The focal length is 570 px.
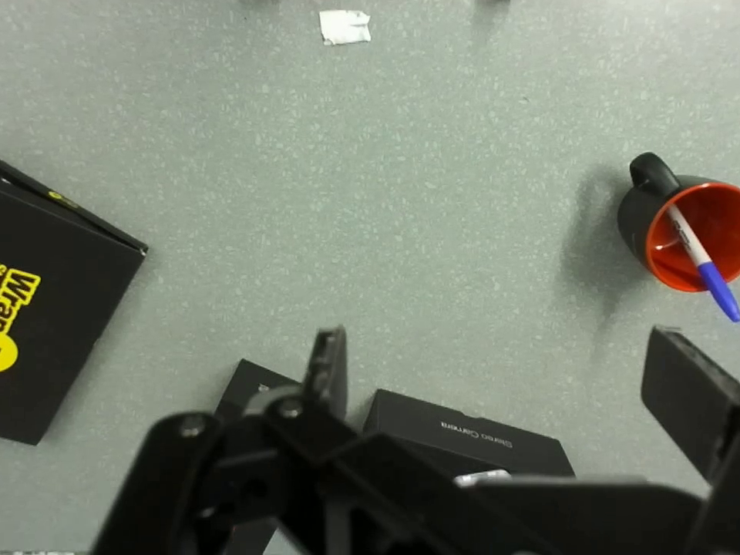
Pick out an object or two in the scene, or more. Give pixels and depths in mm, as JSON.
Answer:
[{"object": "grey-green tabletop", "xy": [381, 216], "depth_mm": 531}, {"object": "upright cup", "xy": [733, 219], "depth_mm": 474}, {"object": "blue-capped marker", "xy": [703, 261], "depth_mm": 463}]

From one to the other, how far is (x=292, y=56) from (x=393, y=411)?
343 millimetres

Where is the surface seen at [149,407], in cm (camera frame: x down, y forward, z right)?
(14.0, 61.4, -23.7)

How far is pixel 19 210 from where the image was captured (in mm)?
492

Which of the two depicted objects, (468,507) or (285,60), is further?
(285,60)

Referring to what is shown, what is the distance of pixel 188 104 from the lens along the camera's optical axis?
0.501m

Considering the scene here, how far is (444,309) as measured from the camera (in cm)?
56.3

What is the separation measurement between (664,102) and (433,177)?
0.208m

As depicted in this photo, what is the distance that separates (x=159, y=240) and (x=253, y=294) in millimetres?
103

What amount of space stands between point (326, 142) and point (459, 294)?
0.633 ft

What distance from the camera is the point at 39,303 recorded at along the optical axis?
53.3cm

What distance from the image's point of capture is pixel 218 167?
520 mm

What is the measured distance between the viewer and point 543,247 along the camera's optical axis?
1.757ft

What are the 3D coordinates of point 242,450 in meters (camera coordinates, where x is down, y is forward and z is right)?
(0.034, 0.112, -0.025)

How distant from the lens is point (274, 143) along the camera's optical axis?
1.673ft

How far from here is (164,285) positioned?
56.3 cm

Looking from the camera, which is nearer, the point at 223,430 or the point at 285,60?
the point at 223,430

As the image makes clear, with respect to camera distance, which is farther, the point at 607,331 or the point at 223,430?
the point at 607,331
